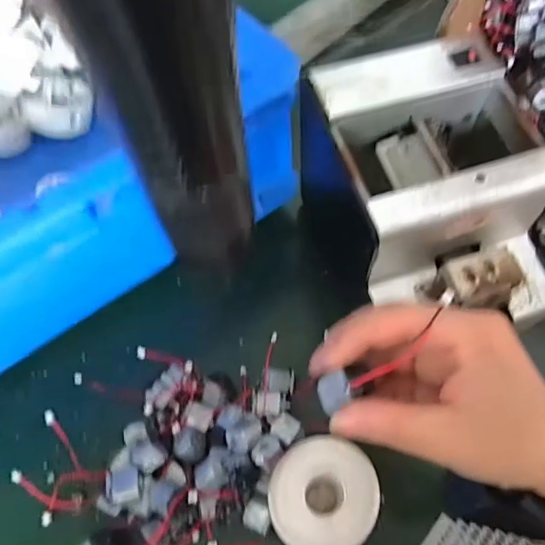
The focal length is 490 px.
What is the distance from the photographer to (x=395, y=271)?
318mm

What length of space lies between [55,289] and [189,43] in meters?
0.247

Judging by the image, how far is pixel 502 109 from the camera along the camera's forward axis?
30.4 cm

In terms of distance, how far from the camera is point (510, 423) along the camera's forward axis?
0.184m

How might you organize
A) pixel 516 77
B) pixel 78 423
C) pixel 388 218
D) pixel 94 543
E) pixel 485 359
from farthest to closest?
pixel 516 77
pixel 78 423
pixel 94 543
pixel 388 218
pixel 485 359

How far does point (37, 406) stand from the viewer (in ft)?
1.227

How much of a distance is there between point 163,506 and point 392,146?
0.274 meters

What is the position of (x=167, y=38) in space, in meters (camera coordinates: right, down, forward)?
(-0.021, -0.048, 0.107)

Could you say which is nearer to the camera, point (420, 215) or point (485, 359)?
point (485, 359)

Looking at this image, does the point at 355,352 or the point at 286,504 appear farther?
the point at 286,504

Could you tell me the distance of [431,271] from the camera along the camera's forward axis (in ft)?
1.034

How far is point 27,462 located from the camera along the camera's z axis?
0.358 m

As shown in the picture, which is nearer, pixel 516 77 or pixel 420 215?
pixel 420 215

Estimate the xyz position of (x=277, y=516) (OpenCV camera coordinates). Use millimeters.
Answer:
(4, 140, 276)

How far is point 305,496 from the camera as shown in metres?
0.278

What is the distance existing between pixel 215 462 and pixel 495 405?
0.635 ft

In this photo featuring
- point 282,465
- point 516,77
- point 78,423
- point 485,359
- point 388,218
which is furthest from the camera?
point 516,77

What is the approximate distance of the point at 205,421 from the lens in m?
0.347

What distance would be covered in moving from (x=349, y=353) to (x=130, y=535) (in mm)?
216

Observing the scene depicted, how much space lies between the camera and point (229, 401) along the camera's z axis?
352mm

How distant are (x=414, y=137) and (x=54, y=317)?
26.7cm

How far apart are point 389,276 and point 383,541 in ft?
1.156

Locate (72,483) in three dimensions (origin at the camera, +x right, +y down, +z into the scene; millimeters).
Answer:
(-134, 144, 346)
